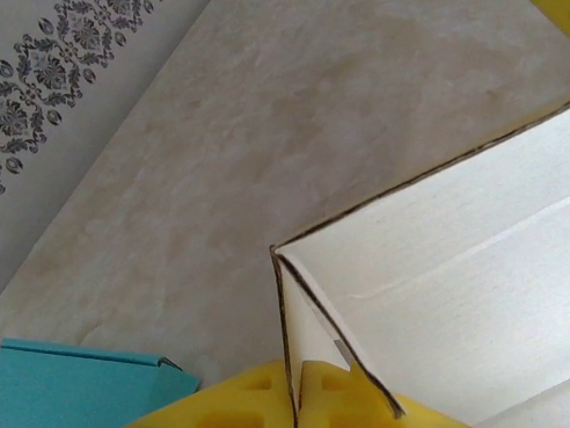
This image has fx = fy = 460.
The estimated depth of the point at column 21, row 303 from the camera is 34.8 centimetres.
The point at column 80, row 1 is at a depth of 44.6 centimetres.
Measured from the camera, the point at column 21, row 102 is 40.2 centimetres away.
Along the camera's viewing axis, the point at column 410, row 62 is 34.6 centimetres out.
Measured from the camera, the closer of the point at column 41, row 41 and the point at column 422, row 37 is the point at column 422, row 37.
